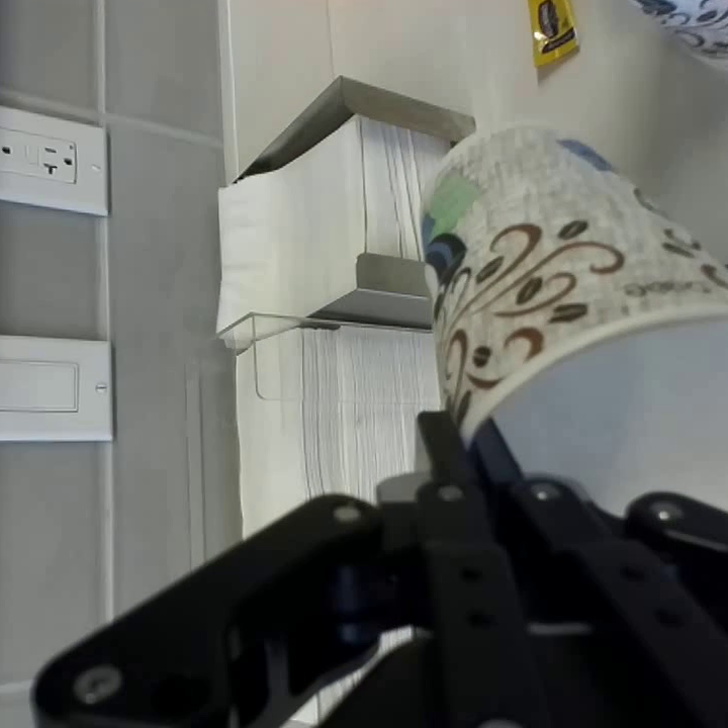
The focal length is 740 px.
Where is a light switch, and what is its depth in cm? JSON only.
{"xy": [12, 385], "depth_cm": 49.4}
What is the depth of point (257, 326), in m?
0.485
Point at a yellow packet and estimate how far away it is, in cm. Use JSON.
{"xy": [547, 54], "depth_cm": 47.0}
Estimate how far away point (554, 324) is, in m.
0.146
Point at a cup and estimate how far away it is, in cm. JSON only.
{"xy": [650, 385], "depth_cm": 19.0}
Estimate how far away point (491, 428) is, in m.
0.154
